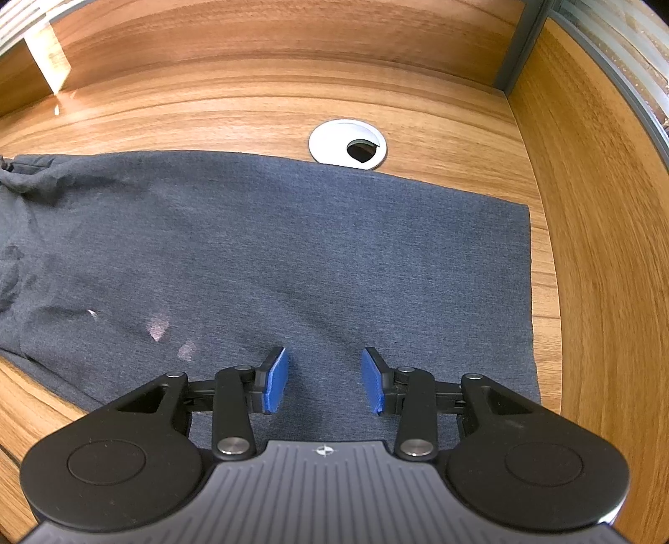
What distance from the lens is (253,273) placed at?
18.8 centimetres

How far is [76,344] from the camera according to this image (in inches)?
5.80

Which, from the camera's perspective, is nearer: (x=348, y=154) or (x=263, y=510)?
(x=263, y=510)

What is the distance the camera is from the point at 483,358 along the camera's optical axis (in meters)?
0.175

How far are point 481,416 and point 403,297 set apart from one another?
0.126 m

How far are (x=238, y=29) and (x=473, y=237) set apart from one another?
0.343m

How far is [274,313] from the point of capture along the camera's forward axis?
0.586 feet

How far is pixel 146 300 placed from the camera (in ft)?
0.589

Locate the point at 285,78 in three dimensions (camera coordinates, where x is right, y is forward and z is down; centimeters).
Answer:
(-4.1, 27.0, -21.2)

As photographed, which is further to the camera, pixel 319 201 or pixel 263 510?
pixel 319 201

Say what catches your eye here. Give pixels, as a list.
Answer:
- white cable grommet [347,145]

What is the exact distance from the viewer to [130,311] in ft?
0.570

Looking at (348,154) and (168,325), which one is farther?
(348,154)

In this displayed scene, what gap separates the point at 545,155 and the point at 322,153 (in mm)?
211

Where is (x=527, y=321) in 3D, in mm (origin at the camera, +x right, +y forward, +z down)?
(145, 185, 29)

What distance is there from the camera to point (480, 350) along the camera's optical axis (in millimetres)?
177

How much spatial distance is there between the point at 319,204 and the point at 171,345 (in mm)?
133

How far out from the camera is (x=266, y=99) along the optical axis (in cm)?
25.7
